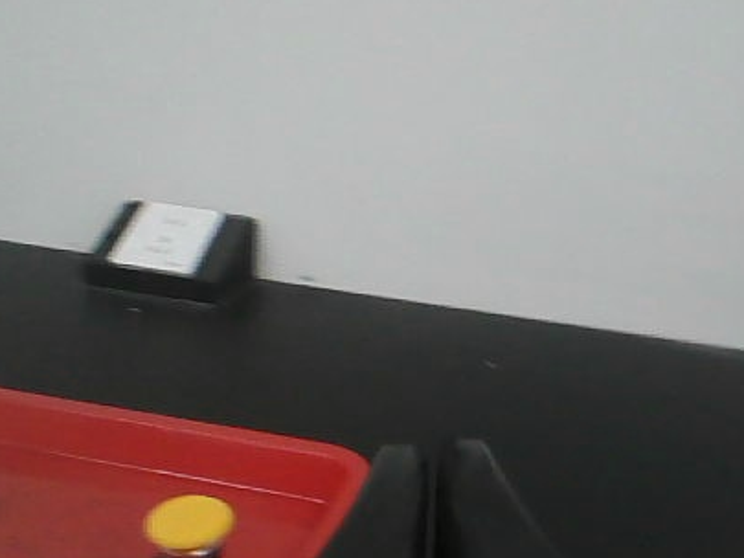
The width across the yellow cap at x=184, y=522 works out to 41 mm.
